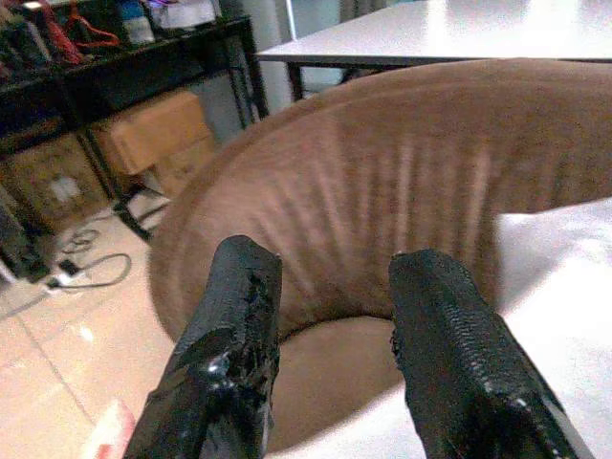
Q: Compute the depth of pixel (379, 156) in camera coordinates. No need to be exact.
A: It's about 56cm away.
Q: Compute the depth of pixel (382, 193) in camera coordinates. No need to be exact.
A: It's about 57cm away.
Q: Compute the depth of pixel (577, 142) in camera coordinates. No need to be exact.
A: It's about 45cm away.
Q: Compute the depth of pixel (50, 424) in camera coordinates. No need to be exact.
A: It's about 102cm away.
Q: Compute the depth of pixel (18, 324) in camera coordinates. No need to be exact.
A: It's about 136cm away.
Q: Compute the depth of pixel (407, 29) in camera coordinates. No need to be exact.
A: It's about 90cm away.
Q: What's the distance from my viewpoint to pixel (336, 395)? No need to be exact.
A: Roughly 54cm.
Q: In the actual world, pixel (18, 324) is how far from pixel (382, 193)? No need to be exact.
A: Best guess: 142cm.
